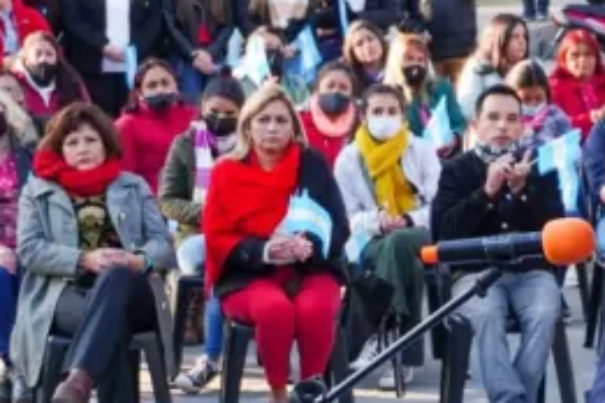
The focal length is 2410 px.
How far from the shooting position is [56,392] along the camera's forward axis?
883cm

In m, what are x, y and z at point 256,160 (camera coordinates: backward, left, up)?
(-9.62, 0.18, 0.16)

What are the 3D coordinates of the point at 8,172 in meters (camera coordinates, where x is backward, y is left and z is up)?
(-10.59, 1.29, 0.13)

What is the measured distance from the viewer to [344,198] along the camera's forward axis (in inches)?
411

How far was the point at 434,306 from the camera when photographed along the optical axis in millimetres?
10231

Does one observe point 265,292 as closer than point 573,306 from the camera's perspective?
Yes

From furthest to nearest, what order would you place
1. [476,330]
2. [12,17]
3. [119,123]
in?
[12,17] > [119,123] > [476,330]

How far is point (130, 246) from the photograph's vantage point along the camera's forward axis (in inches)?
374

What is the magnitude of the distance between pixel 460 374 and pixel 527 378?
28cm

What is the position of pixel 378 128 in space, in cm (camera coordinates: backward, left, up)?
(-1049, -33, 32)

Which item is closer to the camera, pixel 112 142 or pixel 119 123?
pixel 112 142

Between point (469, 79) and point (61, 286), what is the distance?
386cm

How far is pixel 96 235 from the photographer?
9.50m

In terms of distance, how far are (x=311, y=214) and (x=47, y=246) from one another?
1.04 m

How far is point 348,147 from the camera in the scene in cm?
1059

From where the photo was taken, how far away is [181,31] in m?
15.3

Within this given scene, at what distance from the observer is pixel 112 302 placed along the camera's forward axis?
8931 mm

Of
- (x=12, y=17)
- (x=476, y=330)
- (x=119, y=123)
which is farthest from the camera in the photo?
(x=12, y=17)

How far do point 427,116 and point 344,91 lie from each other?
3.32ft

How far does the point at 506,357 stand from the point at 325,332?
0.71 metres

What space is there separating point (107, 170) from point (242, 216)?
1.86 feet

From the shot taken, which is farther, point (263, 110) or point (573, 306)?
point (573, 306)

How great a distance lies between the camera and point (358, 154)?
10.5 m
